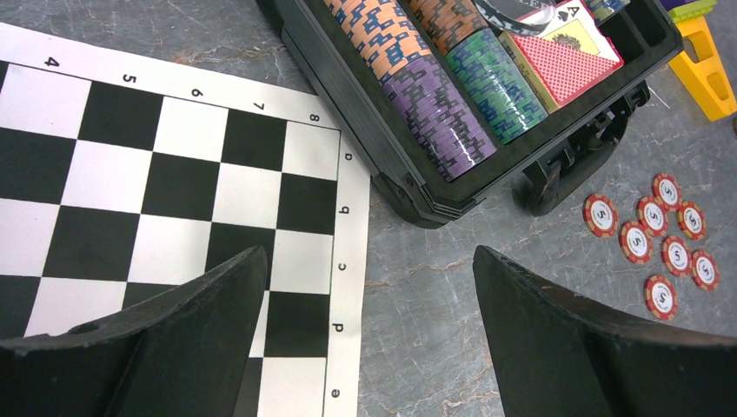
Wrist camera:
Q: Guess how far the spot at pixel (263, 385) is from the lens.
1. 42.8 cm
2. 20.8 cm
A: 2.
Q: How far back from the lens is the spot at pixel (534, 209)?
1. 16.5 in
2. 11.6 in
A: 2.
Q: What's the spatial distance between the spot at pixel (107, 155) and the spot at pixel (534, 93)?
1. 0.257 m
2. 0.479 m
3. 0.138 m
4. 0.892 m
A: 1.
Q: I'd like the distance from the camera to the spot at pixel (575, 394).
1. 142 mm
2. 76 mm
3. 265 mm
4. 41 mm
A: 2.
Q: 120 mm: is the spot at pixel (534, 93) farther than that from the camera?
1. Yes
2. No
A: 1.
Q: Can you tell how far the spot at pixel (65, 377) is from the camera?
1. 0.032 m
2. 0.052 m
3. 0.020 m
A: 2.
